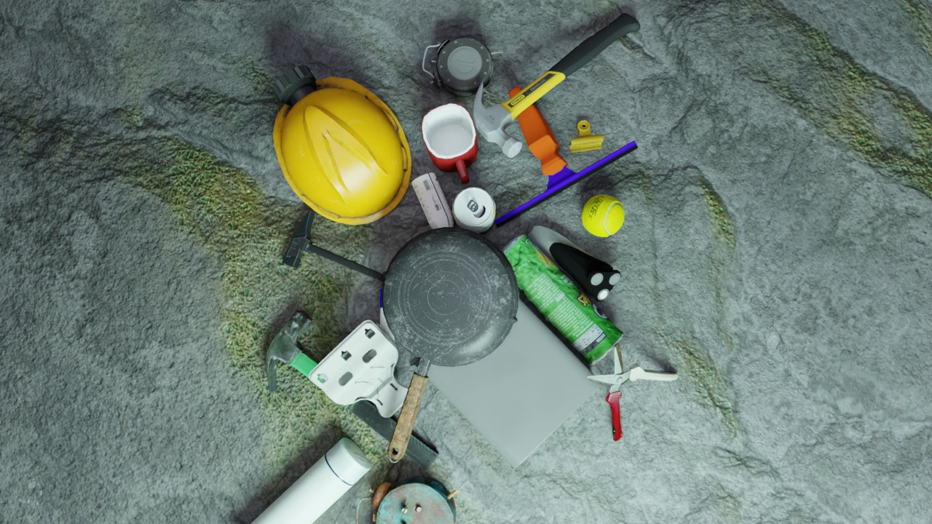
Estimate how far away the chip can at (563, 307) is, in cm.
103.3
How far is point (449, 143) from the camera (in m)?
1.002
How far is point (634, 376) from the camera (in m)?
0.997
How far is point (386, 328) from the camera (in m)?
1.054
